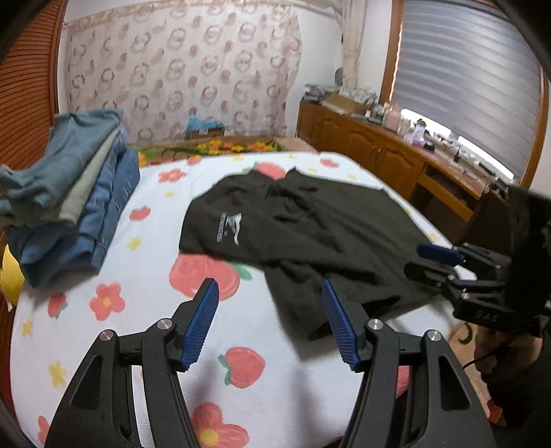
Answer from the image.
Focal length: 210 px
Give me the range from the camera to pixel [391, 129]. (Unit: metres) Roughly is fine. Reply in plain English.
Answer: Measured from the camera, pixel [391, 129] is 1.4 m away.
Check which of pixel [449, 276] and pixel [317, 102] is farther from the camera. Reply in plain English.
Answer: Out of pixel [449, 276] and pixel [317, 102], the one further from the camera is pixel [317, 102].
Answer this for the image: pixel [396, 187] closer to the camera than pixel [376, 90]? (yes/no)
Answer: Yes
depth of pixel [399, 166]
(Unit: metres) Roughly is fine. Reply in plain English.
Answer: The estimated depth of pixel [399, 166] from the camera is 1.2 m.
